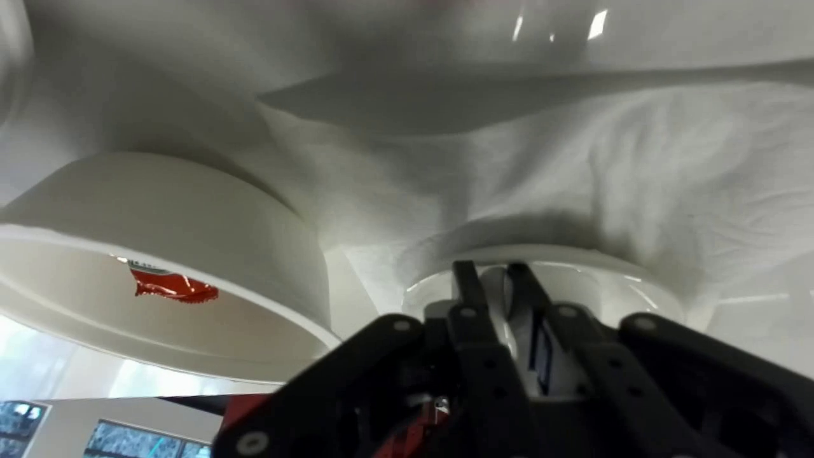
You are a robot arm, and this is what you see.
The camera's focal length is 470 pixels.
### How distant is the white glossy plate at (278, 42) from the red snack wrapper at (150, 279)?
124 mm

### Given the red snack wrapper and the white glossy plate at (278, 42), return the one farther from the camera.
the red snack wrapper

